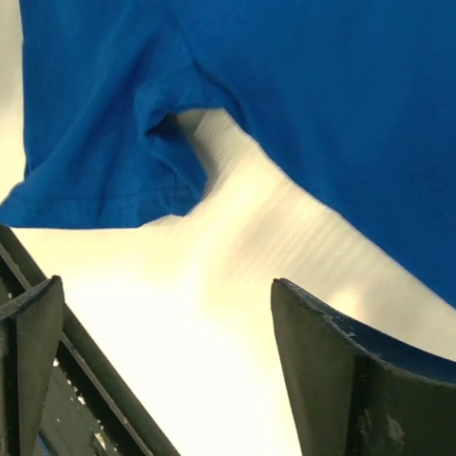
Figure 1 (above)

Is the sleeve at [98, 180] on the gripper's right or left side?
Left.
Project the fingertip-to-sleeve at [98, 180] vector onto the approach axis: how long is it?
About 9.7 cm.
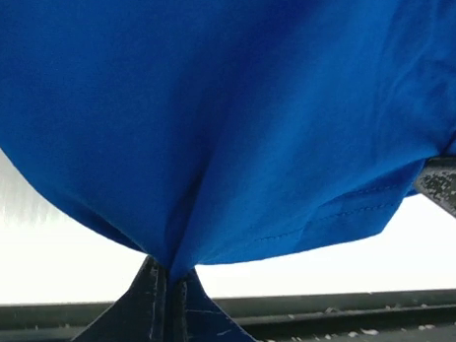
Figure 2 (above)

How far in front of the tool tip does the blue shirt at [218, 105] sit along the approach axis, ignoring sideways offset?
About 3.6 cm.
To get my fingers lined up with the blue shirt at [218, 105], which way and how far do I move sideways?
1.6 cm right.
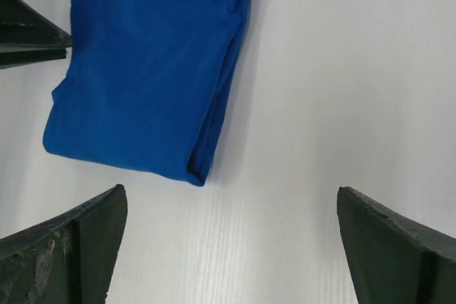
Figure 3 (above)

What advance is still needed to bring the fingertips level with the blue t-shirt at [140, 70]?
About 22.9 cm.
